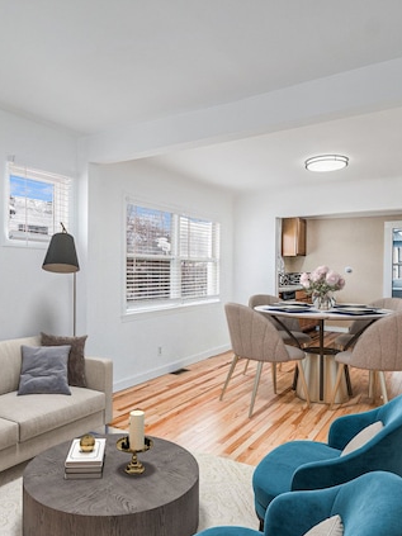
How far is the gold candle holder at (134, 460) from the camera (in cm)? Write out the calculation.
Edges: (127, 435), (127, 474)
True span ~ 19.1 cm
Apparent span = 474 - 435 = 39 px
Focal length ~ 440 px
Depth = focal length * true span / apparent span = 440 * 19.1 / 39 = 215.5 cm
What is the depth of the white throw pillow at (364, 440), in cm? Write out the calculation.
Edges: (340, 456), (381, 421)
True span ~ 22.9 cm
Apparent span = sqrt((381 - 340)**2 + (456 - 421)**2) = 54 px
Depth = focal length * true span / apparent span = 440 * 22.9 / 54 = 186.6 cm
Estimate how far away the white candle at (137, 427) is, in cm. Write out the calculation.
Edges: (136, 409), (136, 451)
True span ~ 19.8 cm
Apparent span = 451 - 409 = 42 px
Depth = focal length * true span / apparent span = 440 * 19.8 / 42 = 207.4 cm
